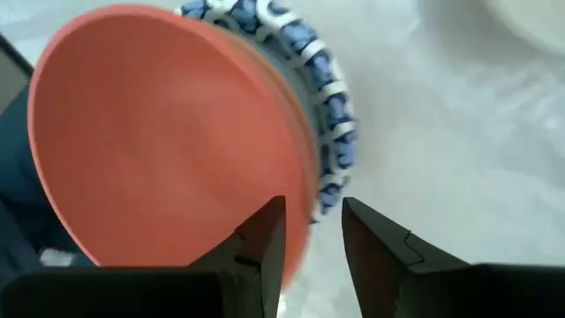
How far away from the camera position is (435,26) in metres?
0.213

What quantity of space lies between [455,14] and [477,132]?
0.288 feet

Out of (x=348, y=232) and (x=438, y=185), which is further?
(x=438, y=185)

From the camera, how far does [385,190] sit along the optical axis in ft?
0.819

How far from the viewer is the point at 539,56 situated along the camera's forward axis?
196 mm

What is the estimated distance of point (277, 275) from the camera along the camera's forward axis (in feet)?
0.263

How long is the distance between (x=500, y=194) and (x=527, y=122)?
0.057 metres

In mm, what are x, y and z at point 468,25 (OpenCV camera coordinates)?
(133, -97, 206)

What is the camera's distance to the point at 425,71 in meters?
0.221

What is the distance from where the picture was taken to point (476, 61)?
0.684 ft

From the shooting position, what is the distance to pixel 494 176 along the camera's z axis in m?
0.219

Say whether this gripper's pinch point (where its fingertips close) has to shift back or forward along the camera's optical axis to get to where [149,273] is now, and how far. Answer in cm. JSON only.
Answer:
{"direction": "back", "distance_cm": 7.3}

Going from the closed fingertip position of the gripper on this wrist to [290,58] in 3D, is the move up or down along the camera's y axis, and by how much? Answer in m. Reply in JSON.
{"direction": "up", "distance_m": 0.084}

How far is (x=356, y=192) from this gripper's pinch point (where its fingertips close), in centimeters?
15.9

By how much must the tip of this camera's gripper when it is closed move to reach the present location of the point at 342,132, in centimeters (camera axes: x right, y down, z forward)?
(2.8, -3.6, 8.0)

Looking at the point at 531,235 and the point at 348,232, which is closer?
the point at 348,232

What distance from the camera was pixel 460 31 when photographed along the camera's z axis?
208 millimetres

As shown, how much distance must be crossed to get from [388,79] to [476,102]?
6.5 centimetres

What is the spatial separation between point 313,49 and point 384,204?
0.482 ft

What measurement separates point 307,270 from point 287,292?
0.040 metres

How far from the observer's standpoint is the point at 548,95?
19.8 centimetres

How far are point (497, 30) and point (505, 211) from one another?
0.442ft

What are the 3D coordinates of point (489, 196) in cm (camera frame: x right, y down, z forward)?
(16.1, 2.9, 22.3)

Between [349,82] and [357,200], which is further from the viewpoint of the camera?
[349,82]

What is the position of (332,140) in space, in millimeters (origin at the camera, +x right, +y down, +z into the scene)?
(32, -12, 193)
